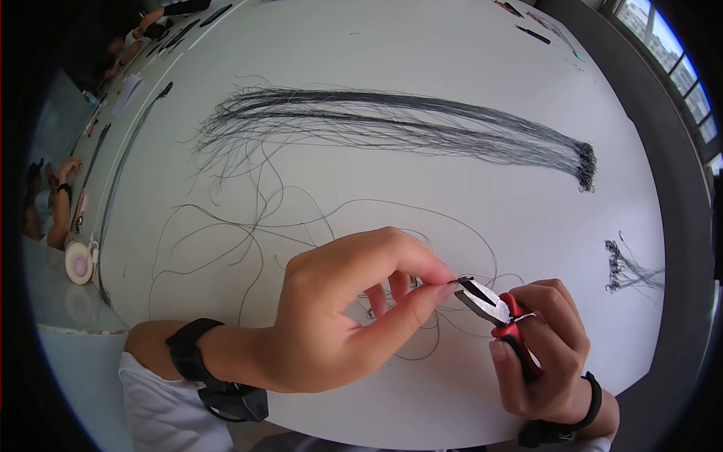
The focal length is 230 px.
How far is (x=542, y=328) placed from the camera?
10.0cm

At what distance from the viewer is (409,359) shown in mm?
166

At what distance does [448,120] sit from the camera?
0.215 m

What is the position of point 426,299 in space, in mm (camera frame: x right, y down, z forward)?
(23, 34, 104)

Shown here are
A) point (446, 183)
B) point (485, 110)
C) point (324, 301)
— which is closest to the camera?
point (324, 301)

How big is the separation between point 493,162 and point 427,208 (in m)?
0.089

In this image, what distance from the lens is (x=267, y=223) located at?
192mm

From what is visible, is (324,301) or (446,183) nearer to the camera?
(324,301)

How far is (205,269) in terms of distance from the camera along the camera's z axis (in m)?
0.178

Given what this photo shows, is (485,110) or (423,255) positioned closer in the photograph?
(423,255)

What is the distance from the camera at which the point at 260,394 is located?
139 millimetres

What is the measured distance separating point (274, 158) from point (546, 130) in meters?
0.324

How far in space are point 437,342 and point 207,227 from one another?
24.2 centimetres

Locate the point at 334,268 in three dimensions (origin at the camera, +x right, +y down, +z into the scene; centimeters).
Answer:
(-1.6, 1.5, 8.7)

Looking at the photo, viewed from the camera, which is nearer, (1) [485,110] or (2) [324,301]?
(2) [324,301]

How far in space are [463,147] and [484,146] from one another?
0.98 inches

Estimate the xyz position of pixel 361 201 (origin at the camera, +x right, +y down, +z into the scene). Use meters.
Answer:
(-0.013, -0.023, 0.197)

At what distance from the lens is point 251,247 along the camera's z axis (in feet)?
0.612

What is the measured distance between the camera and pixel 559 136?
0.711ft

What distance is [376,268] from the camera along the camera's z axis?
0.295 ft

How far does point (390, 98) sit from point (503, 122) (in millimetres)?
133

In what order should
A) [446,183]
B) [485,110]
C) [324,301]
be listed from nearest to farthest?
[324,301]
[446,183]
[485,110]

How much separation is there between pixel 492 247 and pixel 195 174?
32.6 cm
